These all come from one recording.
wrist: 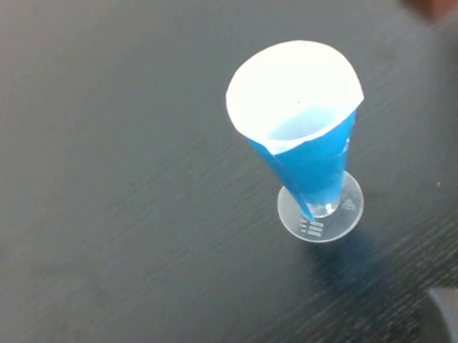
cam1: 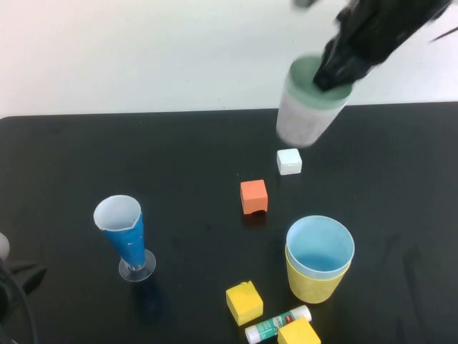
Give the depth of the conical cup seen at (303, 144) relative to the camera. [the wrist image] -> Depth: 25.3 cm.
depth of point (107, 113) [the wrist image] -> It's roughly 45.5 cm from the lens.
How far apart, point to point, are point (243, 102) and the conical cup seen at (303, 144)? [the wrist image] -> About 3.7 cm.
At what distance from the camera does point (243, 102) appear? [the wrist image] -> Somewhere near 27.2 cm.
